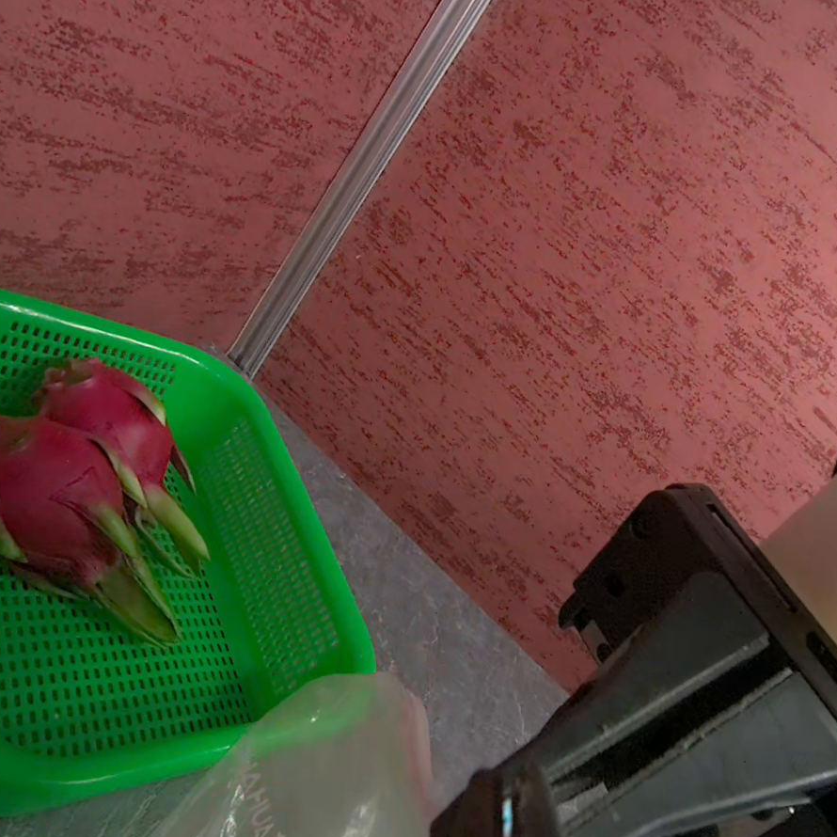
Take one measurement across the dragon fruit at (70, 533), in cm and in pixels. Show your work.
Actual span ≈ 8.6 cm
Endpoints: (27, 580), (118, 483)
Span in the image = sqrt((118 - 27)^2 + (580 - 483)^2) = 133 px
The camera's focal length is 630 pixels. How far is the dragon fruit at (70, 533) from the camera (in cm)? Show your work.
Distance from the camera = focal length * actual span / span in the image = 630 * 8.6 / 133 = 40.7 cm
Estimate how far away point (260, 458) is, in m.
0.582
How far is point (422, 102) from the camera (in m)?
0.771
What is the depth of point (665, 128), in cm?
71.6
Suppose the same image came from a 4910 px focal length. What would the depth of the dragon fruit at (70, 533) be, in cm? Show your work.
Distance from the camera = focal length * actual span / span in the image = 4910 * 8.6 / 133 = 317.5 cm
